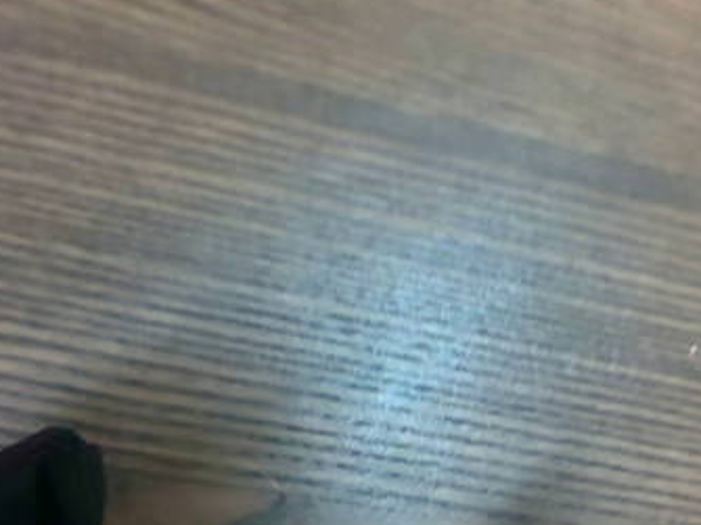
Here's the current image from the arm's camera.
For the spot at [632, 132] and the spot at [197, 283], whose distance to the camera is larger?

the spot at [632, 132]

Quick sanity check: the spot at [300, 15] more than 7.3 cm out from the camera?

yes

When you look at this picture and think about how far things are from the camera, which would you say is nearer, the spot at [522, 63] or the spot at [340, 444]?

the spot at [340, 444]

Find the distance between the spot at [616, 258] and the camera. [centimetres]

16.2 cm

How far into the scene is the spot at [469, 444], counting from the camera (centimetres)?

14.6 cm

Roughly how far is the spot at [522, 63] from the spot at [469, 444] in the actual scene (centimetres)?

9.7 cm

